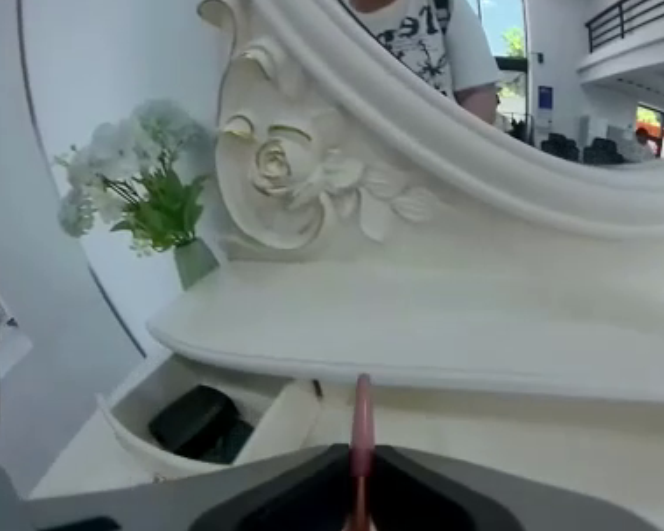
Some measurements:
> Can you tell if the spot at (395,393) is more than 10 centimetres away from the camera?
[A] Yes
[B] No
[A]
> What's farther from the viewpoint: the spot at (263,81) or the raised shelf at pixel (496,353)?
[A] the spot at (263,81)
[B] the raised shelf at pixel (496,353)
[A]
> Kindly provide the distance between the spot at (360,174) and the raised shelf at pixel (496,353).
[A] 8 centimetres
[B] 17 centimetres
[B]
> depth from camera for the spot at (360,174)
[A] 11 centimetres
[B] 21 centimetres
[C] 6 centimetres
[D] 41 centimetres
[B]
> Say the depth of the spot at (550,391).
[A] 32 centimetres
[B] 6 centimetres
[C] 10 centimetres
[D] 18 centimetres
[C]
